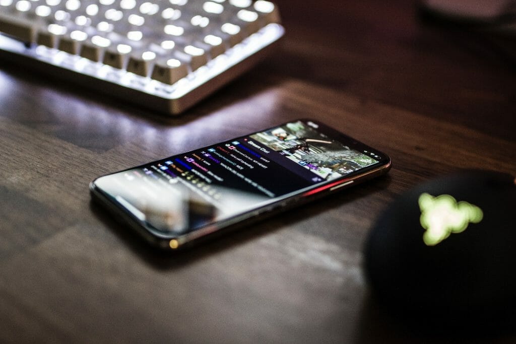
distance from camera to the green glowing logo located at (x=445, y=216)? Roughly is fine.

35 centimetres

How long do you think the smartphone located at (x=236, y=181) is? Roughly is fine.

15 centimetres

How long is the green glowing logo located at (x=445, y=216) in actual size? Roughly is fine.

3 centimetres

